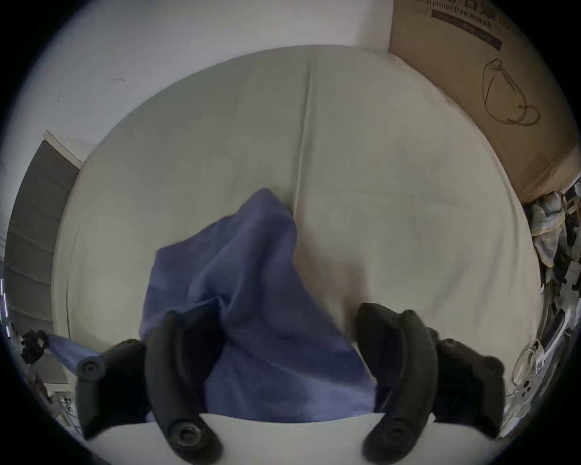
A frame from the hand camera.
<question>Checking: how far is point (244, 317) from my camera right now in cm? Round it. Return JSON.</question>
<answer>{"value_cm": 10}</answer>
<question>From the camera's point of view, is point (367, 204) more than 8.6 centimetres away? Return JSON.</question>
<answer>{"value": true}</answer>
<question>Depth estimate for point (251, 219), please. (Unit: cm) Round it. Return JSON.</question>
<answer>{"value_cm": 12}</answer>
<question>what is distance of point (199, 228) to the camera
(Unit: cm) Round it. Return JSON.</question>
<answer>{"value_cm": 13}</answer>
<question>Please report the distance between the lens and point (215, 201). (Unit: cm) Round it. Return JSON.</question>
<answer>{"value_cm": 13}</answer>
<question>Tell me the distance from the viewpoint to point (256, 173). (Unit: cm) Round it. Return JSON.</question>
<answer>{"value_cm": 14}</answer>
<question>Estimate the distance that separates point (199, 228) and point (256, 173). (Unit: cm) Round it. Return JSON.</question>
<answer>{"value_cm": 7}</answer>
